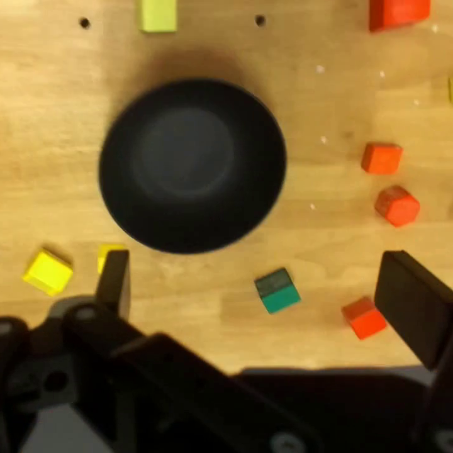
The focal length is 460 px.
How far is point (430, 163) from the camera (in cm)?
49.5
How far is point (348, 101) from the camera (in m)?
0.459
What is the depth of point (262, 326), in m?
0.584
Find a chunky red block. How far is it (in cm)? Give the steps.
Location: (396, 205)
Opposite edges: (381, 192), (414, 220)
Span in the image = sqrt((414 - 381)^2 + (220 - 192)^2) = 43 px
Real span ≈ 4.5 cm
Depth = focal length * real span / span in the image = 460 * 4.5 / 43 = 48.1 cm
